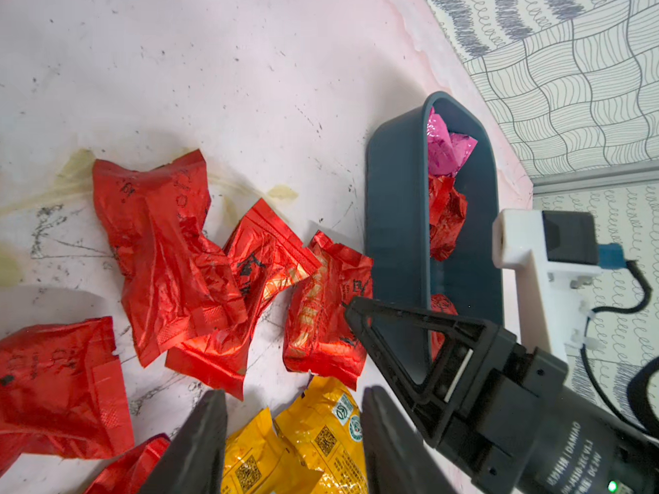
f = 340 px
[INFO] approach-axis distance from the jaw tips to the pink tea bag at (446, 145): 26 cm
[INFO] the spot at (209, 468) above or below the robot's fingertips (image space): Below
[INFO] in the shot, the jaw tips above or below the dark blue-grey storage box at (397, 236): Below
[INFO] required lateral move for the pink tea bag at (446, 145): Right
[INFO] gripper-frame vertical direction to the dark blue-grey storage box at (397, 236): Down
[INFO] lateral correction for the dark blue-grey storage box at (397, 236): Right
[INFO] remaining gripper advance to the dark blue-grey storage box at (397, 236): 18 cm
